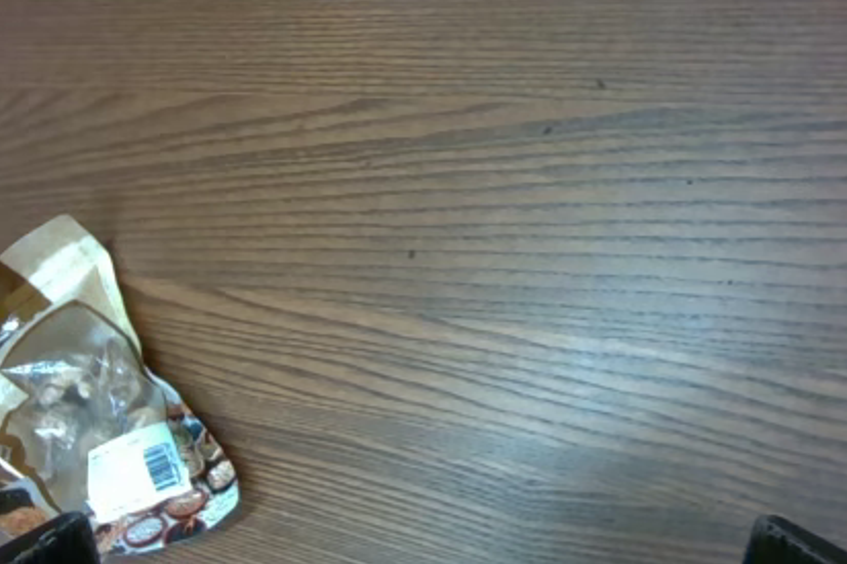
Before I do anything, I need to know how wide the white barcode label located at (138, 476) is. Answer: Just about 5.4 cm.
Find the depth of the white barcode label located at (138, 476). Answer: It's 34.9 cm away.
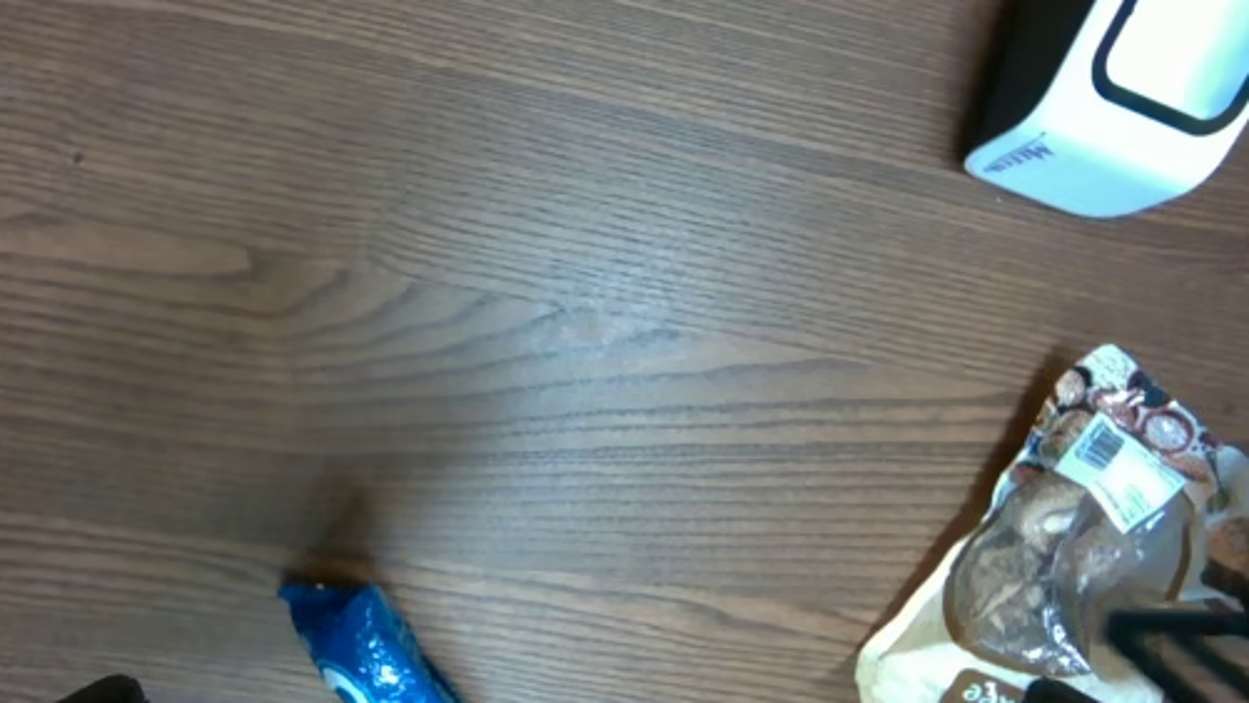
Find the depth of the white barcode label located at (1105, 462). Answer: It's 39.0 cm away.
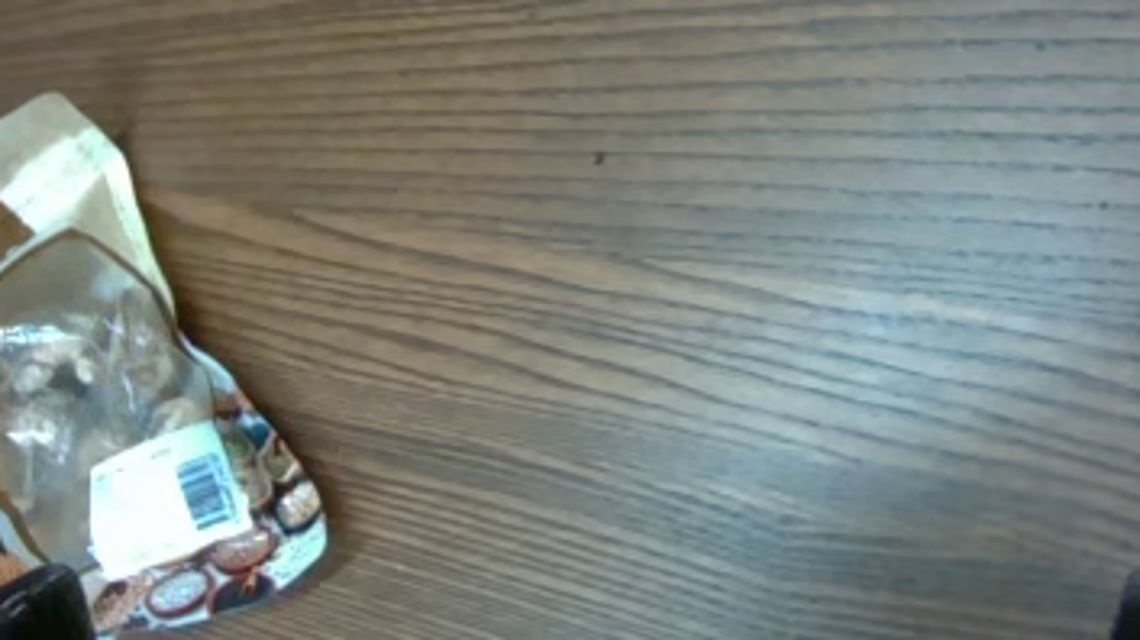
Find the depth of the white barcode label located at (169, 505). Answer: It's 34.9 cm away.
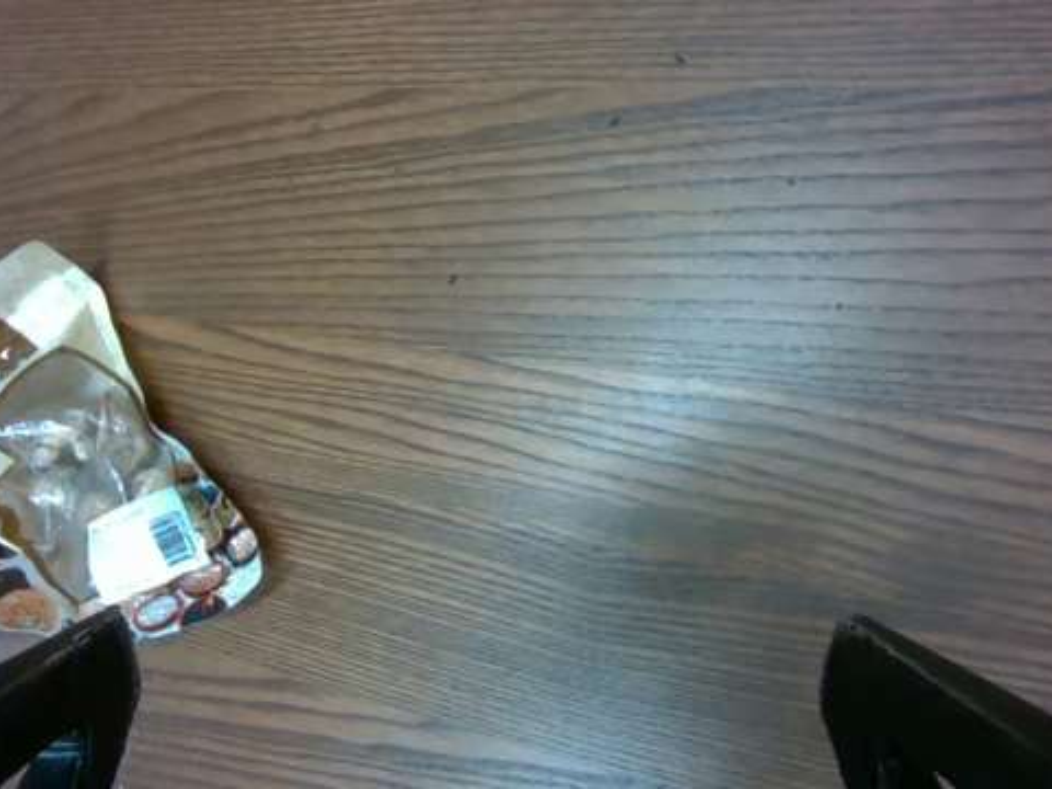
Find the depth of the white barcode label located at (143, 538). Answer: It's 32.3 cm away.
